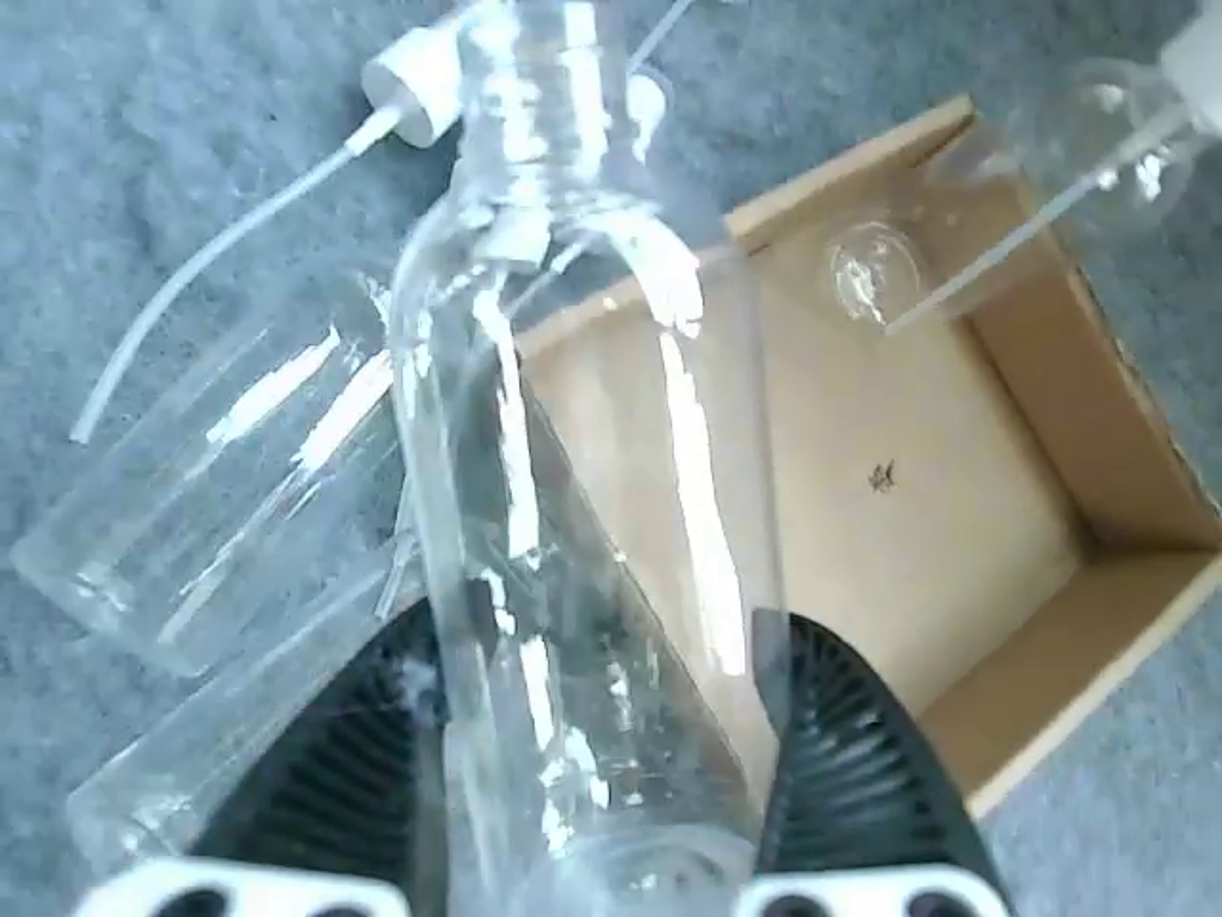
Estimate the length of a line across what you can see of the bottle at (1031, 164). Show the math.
Actual size ≈ 3.6 cm
Opposite edges: (1008, 112), (1073, 255)
Apparent size = √((1073 − 1008)² + (255 − 112)²) = 157 px
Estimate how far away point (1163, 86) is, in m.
0.16
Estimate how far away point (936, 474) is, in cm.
26.3
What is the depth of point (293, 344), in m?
0.21
